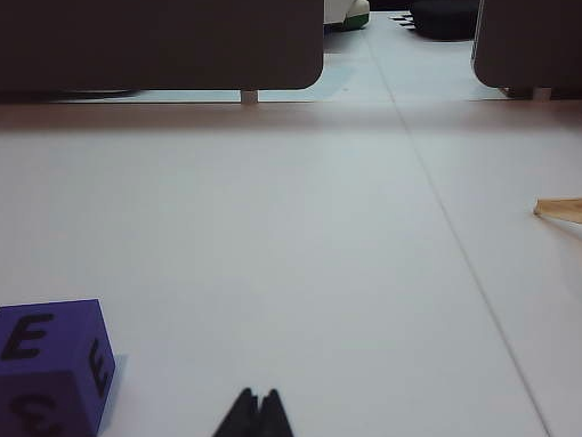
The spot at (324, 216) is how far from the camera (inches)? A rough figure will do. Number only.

18

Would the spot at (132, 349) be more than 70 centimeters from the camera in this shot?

no

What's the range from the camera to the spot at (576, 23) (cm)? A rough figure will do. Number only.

65

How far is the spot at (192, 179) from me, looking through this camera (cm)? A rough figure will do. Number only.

53

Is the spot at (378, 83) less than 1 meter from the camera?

yes

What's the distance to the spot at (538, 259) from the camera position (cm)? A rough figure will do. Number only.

40

